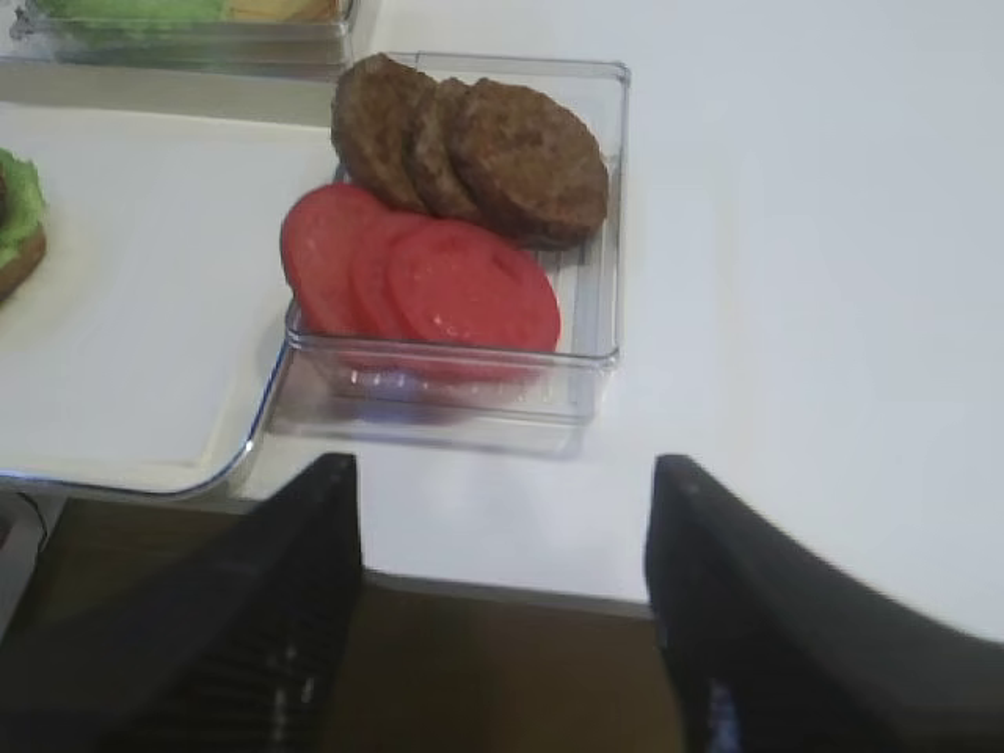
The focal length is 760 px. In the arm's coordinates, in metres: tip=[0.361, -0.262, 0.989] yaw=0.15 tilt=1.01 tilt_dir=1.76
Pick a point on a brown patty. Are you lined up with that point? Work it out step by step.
Brown patty: pixel (378, 94)
Where the gripper would land if it went straight down: (528, 725)
Offset right in the picture ≈ -0.067 m
Offset up in the picture ≈ 0.268 m
Picture right, in the arm's axes = (cos(yaw), sin(yaw)) = (cos(0.15), sin(0.15)) = (0.989, 0.149)
Picture up, in the arm's axes = (-sin(yaw), cos(yaw)) = (-0.149, 0.989)
Move = offset right × picture right + offset up × picture up = -0.067 × (0.989, 0.149) + 0.268 × (-0.149, 0.989) = (-0.106, 0.255) m
New position = tip + move = (0.361, -0.262) + (-0.106, 0.255) = (0.255, -0.007) m
Length of the move = √((-0.106)² + 0.255²) = 0.276 m
Lined up (within 0.02 m)? 0.276 ≥ 0.02, so no
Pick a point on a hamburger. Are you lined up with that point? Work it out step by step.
Hamburger: pixel (22, 204)
Where the gripper would land if it went straight down: (528, 725)
Offset right in the picture ≈ -0.238 m
Offset up in the picture ≈ 0.223 m
Picture right, in the arm's axes = (cos(yaw), sin(yaw)) = (cos(0.15), sin(0.15)) = (0.989, 0.149)
Picture up, in the arm's axes = (-sin(yaw), cos(yaw)) = (-0.149, 0.989)
Move = offset right × picture right + offset up × picture up = -0.238 × (0.989, 0.149) + 0.223 × (-0.149, 0.989) = (-0.269, 0.185) m
New position = tip + move = (0.361, -0.262) + (-0.269, 0.185) = (0.092, -0.077) m
Length of the move = √((-0.269)² + 0.185²) = 0.326 m
Lined up (within 0.02 m)? 0.326 ≥ 0.02, so no
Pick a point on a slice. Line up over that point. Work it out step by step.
Slice: pixel (330, 223)
Where the gripper would land if it went straight down: (528, 725)
Offset right in the picture ≈ -0.080 m
Offset up in the picture ≈ 0.182 m
Picture right, in the arm's axes = (cos(yaw), sin(yaw)) = (cos(0.15), sin(0.15)) = (0.989, 0.149)
Picture up, in the arm's axes = (-sin(yaw), cos(yaw)) = (-0.149, 0.989)
Move = offset right × picture right + offset up × picture up = -0.080 × (0.989, 0.149) + 0.182 × (-0.149, 0.989) = (-0.106, 0.168) m
New position = tip + move = (0.361, -0.262) + (-0.106, 0.168) = (0.255, -0.094) m
Length of the move = √((-0.106)² + 0.168²) = 0.199 m
Lined up before moving (within 0.02 m)? 0.199 ≥ 0.02, so no
